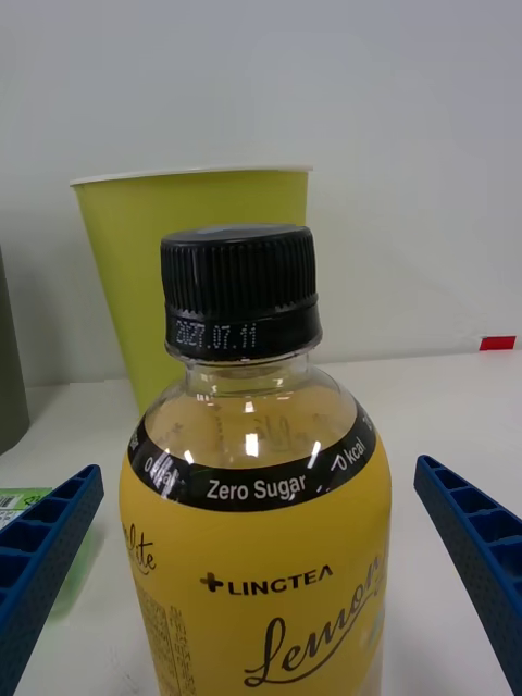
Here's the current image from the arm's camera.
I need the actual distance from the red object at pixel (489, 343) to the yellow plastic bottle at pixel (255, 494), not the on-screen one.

0.566 m

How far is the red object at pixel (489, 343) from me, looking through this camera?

0.553 m

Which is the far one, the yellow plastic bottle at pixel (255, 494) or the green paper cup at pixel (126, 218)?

The green paper cup

